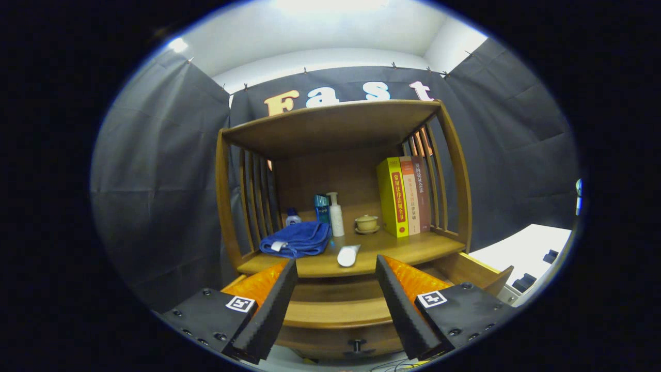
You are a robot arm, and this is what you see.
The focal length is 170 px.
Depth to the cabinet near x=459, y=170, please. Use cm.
29.8 cm

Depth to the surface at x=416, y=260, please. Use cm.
30.2 cm

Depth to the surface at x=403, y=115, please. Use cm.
38.7 cm

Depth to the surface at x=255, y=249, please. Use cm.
44.7 cm

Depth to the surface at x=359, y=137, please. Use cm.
55.1 cm

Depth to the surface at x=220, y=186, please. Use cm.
33.4 cm

